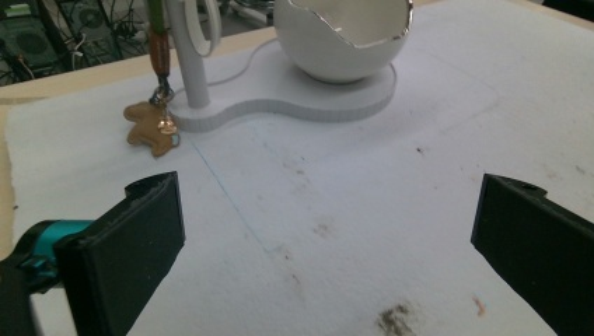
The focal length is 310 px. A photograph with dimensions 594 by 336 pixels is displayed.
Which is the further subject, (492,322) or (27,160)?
(27,160)

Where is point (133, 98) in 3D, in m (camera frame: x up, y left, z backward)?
(0.070, 0.165, -0.306)

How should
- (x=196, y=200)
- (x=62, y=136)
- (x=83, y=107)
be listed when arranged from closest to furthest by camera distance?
(x=196, y=200) → (x=62, y=136) → (x=83, y=107)

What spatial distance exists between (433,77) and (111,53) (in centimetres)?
153.6

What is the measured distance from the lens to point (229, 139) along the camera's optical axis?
0.273m

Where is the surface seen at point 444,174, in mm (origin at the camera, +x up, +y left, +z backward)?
(-5, -127, -261)

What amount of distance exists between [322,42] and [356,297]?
0.205 m

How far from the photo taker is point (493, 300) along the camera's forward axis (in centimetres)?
18.9

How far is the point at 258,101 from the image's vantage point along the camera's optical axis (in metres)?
0.294

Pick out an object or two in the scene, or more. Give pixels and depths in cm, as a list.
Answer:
- brown charm (150, 128): 26.0 cm

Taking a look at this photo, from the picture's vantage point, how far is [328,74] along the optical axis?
11.55 inches

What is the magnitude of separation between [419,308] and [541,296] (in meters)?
0.124

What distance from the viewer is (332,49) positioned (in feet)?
0.871

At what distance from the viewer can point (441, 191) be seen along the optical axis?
0.812ft

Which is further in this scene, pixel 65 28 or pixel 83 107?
pixel 65 28

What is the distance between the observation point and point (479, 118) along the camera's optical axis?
1.048 feet

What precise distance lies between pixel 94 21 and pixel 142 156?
56.53 inches

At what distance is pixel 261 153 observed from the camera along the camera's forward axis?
263 mm
